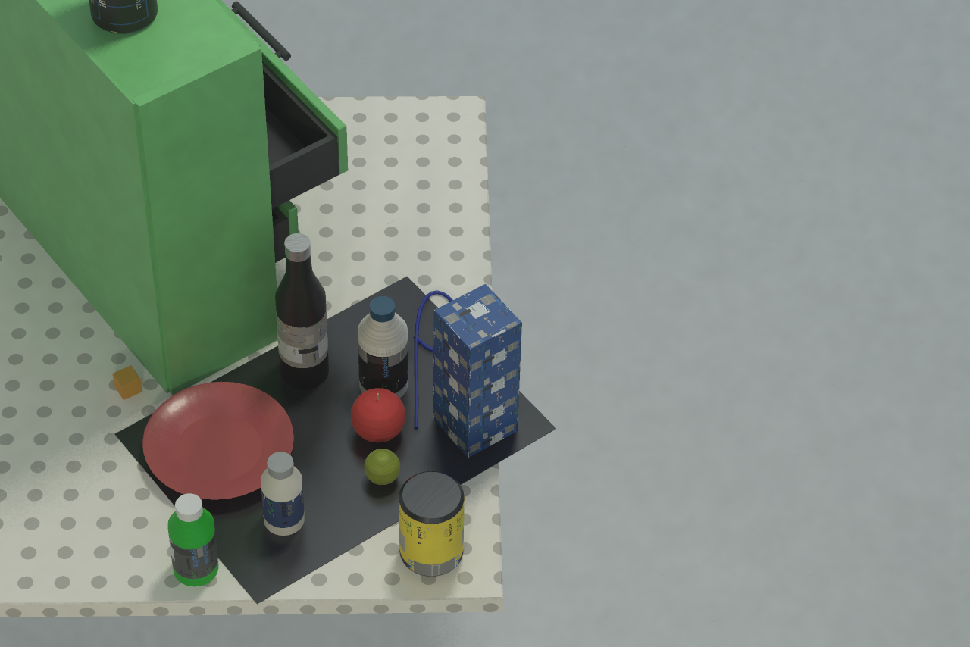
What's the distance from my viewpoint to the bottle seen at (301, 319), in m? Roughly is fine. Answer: 3.1 m
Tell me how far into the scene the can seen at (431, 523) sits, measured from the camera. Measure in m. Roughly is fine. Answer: 2.9 m
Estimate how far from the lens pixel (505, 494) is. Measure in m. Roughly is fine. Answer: 4.1 m
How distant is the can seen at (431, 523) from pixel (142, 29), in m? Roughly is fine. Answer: 0.6 m
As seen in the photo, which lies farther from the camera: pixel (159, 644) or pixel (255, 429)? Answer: Pixel (159, 644)
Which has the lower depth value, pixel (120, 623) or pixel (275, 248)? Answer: Pixel (275, 248)
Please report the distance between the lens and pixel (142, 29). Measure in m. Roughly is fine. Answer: 2.9 m
